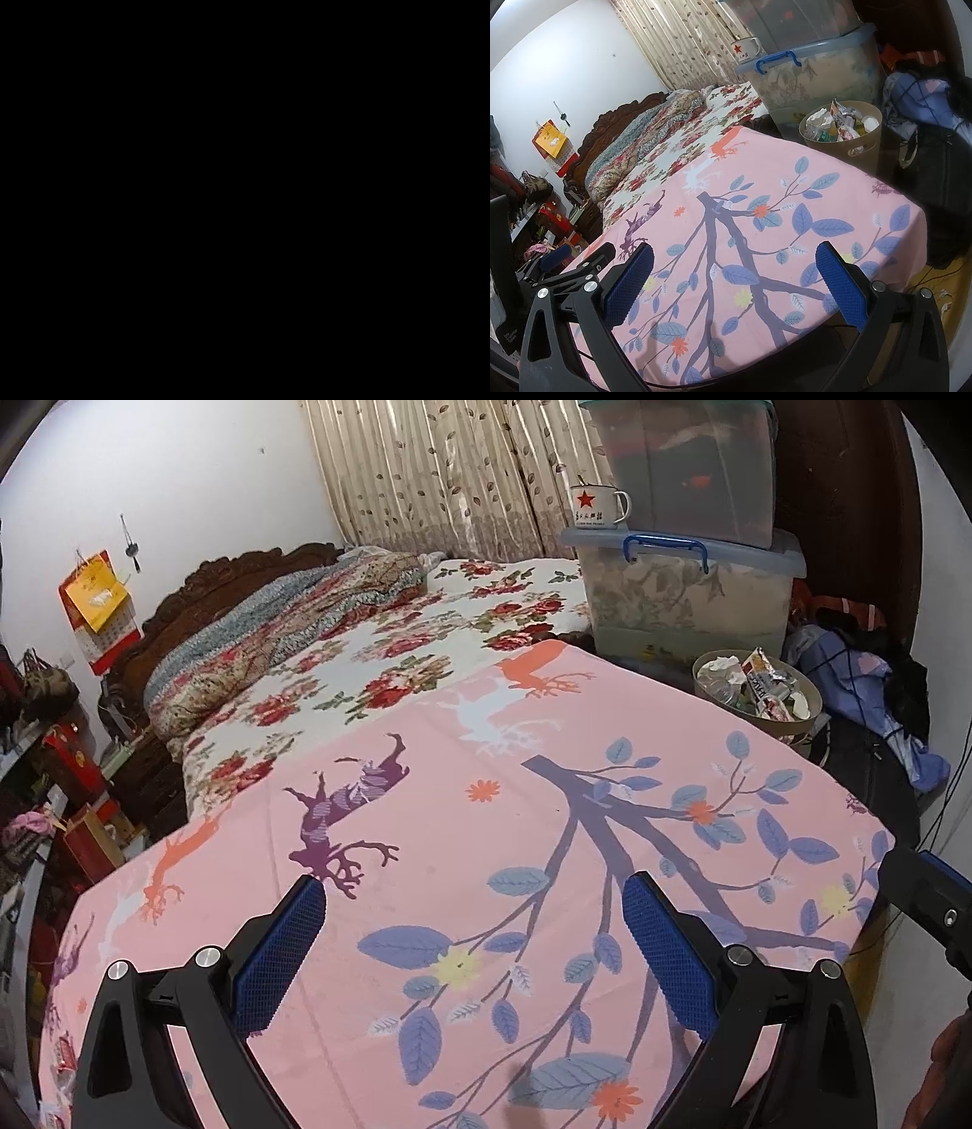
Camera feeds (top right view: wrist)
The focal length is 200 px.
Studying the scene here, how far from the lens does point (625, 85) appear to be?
6.634ft

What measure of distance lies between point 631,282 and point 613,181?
156.9cm

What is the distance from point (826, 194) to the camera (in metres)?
0.263

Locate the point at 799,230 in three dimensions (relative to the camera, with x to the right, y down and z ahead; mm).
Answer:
(89, 46, 248)

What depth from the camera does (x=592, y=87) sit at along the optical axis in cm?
176.4

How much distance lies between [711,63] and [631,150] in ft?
3.655

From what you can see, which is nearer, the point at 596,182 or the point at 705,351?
the point at 705,351

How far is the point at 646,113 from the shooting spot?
2070 mm

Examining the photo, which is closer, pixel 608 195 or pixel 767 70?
pixel 767 70

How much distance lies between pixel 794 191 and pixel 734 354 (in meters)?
0.247

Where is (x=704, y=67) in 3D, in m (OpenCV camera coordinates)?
(-0.256, -1.221, 1.597)

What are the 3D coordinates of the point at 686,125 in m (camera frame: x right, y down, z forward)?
(-0.372, -0.586, 1.548)

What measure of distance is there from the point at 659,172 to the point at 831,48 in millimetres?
945

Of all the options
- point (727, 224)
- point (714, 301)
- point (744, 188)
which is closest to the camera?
point (714, 301)

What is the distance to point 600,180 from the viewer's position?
137.0 centimetres

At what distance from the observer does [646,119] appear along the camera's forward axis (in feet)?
6.460

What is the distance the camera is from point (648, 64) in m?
2.098

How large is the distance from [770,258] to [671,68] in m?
2.438

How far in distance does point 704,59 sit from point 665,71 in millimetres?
856

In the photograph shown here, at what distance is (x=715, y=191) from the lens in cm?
42.3

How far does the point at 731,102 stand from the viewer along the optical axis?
128.6 centimetres

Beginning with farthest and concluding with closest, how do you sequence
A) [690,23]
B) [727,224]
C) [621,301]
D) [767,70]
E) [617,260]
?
[690,23]
[767,70]
[617,260]
[727,224]
[621,301]

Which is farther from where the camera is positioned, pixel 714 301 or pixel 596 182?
pixel 596 182
